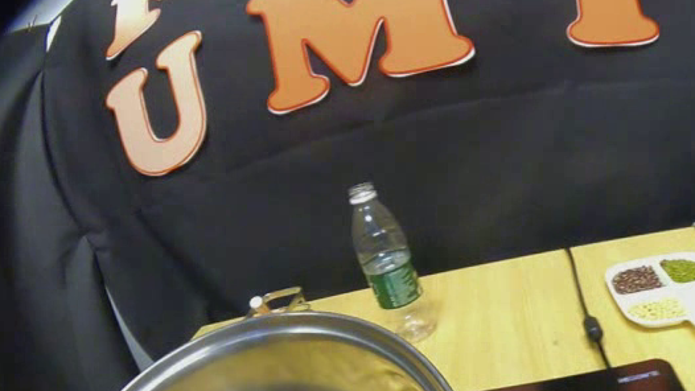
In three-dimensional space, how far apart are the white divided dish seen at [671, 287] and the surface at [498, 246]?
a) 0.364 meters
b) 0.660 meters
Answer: a
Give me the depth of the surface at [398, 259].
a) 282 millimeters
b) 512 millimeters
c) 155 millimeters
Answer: b
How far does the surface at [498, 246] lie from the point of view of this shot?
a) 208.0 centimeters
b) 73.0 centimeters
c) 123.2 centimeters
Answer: b
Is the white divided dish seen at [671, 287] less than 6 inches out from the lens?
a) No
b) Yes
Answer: a
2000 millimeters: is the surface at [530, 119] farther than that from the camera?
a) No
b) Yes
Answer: a
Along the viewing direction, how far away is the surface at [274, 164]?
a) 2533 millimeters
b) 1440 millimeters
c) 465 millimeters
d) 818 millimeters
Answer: d
